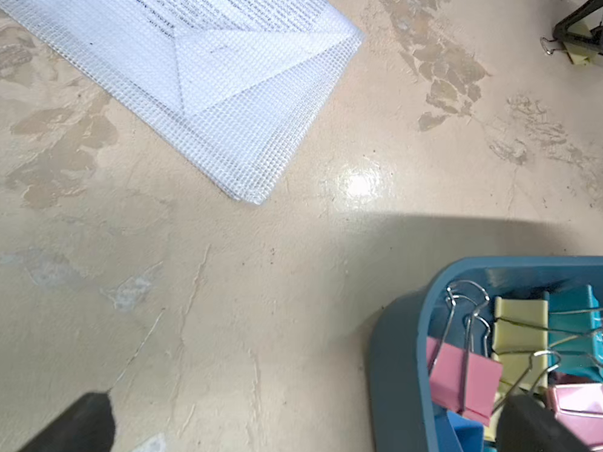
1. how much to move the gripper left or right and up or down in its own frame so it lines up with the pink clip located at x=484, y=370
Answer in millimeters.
92 millimeters to the right and 94 millimeters down
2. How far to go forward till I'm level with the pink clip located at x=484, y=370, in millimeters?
89 millimeters
